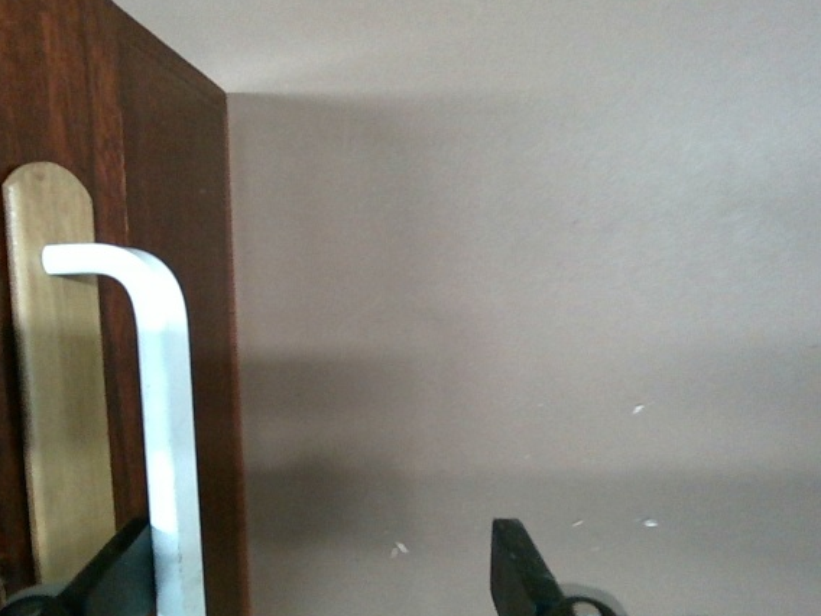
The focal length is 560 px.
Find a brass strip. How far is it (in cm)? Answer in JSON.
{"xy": [55, 379], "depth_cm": 14.4}
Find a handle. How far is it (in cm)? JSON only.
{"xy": [171, 422], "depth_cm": 13.4}
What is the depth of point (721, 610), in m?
0.259
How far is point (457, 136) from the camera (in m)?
0.267
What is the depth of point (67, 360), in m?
0.147
